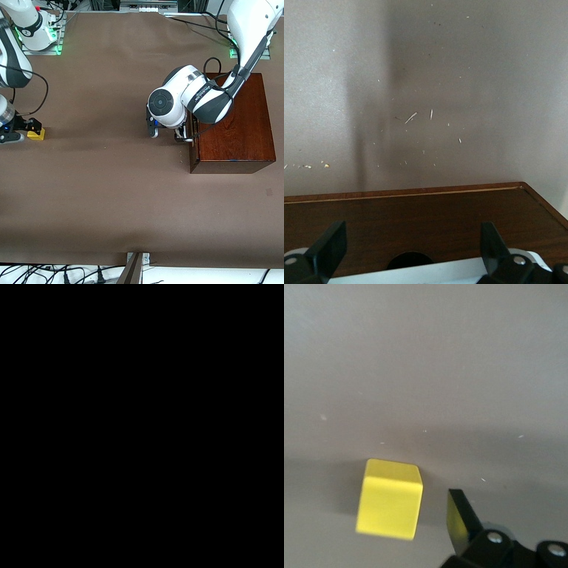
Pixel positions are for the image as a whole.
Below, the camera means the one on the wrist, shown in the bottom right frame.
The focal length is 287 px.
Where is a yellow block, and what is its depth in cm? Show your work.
Location: (390, 498)
Edges: (384, 536), (396, 461)
Size in pixels = sqrt((396 - 384)**2 + (536 - 461)**2) = 76 px
True size ~ 6.6 cm
Depth = focal length * true size / size in pixels = 287 * 6.6 / 76 = 24.9 cm
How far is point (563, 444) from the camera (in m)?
0.274
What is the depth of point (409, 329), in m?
0.270
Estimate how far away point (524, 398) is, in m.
0.272
